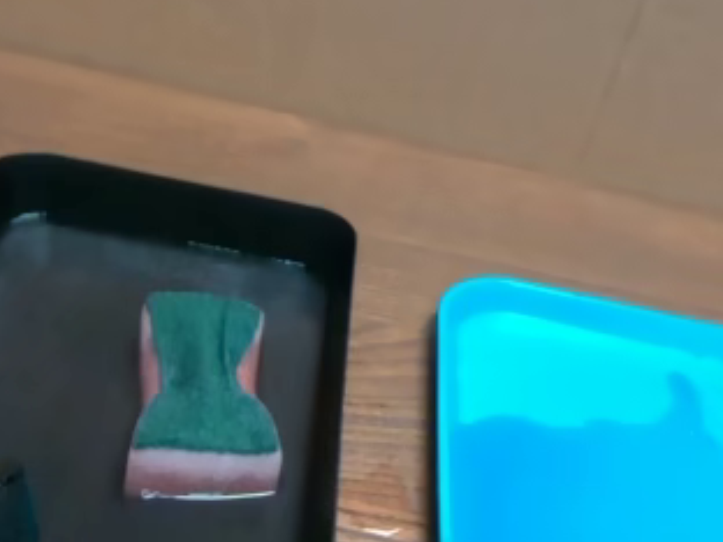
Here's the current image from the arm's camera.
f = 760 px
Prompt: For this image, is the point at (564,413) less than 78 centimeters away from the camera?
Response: yep

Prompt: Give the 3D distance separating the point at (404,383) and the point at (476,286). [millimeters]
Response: 86 millimeters or so.

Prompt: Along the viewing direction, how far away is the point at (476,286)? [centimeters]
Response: 42.8 centimeters, roughly.

